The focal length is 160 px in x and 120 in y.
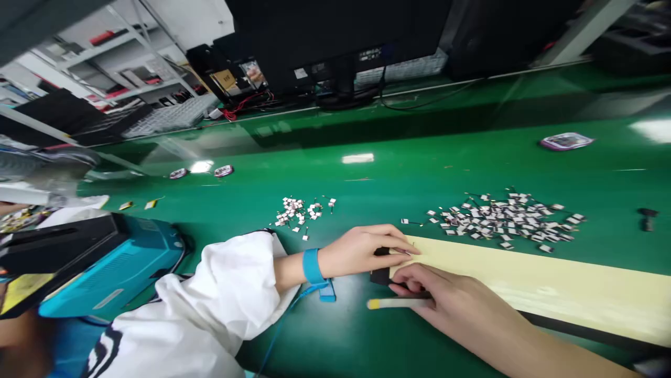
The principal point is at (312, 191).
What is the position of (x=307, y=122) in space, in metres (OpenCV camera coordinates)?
(-0.018, -0.349, 0.617)

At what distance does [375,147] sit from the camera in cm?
65.4

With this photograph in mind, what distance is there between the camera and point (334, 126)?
0.619 metres

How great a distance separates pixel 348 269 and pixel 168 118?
104.8cm

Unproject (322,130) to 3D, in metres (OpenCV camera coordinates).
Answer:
(0.043, -0.324, 0.642)

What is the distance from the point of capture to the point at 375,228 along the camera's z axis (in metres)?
0.206

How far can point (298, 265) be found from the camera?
0.198 metres

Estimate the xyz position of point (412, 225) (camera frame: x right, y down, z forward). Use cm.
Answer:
(14.5, 6.5, 23.5)

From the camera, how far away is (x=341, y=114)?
21.73 inches

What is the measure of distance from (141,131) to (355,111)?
3.094 feet

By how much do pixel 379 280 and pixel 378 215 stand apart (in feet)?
0.372

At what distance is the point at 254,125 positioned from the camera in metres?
0.688

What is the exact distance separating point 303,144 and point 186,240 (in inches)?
24.09

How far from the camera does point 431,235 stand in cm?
22.1

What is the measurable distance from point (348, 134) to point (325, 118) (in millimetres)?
120

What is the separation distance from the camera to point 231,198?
48.4 centimetres

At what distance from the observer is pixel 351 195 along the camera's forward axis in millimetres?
302
